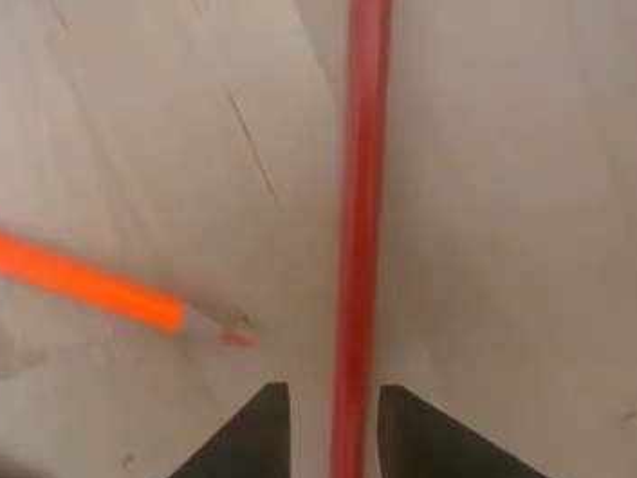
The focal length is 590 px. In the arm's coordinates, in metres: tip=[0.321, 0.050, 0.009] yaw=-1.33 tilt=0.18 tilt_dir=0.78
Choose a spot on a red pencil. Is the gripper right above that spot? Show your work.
Red pencil: pixel (356, 267)
Spot straight below the gripper: (342, 386)
Error right in the picture: about 0.002 m
Error up in the picture: about 0.025 m
Picture right, in the arm's axes = (cos(yaw), sin(yaw)) = (cos(-1.33), sin(-1.33)) = (0.238, -0.971)
Picture up, in the arm's axes = (-sin(yaw), cos(yaw)) = (0.971, 0.238)
Move = error right * picture right + error up * picture up = 0.002 * (0.238, -0.971) + 0.025 * (0.971, 0.238) = (0.025, 0.004) m
New position = tip + move = (0.321, 0.050) + (0.025, 0.004) = (0.346, 0.054) m
Length of the move = sqrt(0.025^2 + 0.004^2) = 0.025 m
Lined up (within 0.02 m)? 0.025 >= 0.02, so no
